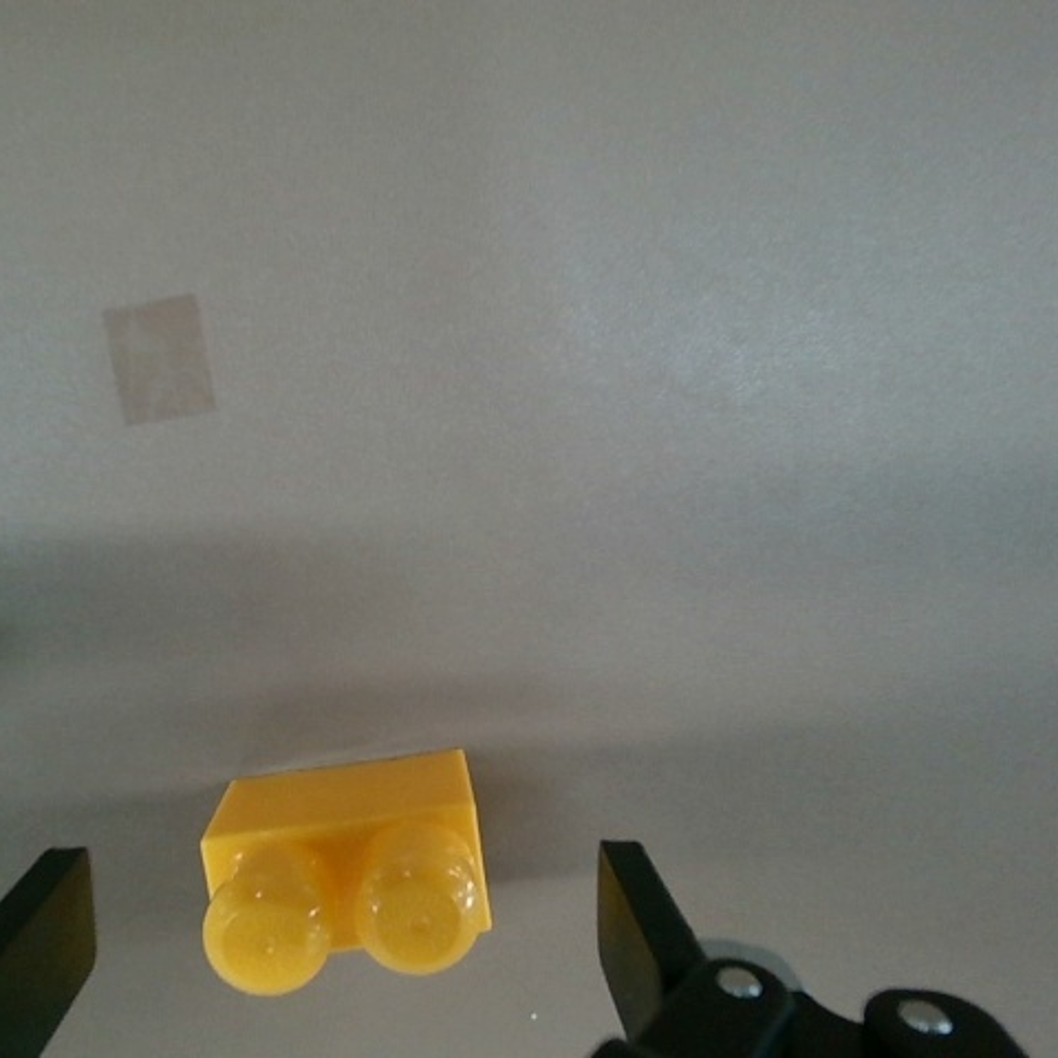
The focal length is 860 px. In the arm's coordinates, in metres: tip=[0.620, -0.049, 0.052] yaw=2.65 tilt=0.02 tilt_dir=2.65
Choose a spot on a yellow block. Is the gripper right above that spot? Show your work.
Yellow block: at (344, 858)
Where the gripper would land: (357, 783)
Offset right in the image ≈ -0.002 m
Offset up in the image ≈ -0.011 m
Image right, in the arm's axes = (cos(yaw), sin(yaw)) = (cos(2.65), sin(2.65)) = (-0.882, 0.472)
Image up, in the arm's axes = (-sin(yaw), cos(yaw)) = (-0.472, -0.882)
Move = offset right × image right + offset up × image up = -0.002 × (-0.882, 0.472) + (-0.011) × (-0.472, -0.882) = (0.007, 0.009) m
Goal = tip + move = (0.620, -0.049) + (0.007, 0.009) = (0.627, -0.040) m
Distance to move = √(0.007² + 0.009²) = 0.011 m
Lined up (within 0.02 m)? 0.011 < 0.02, so yes
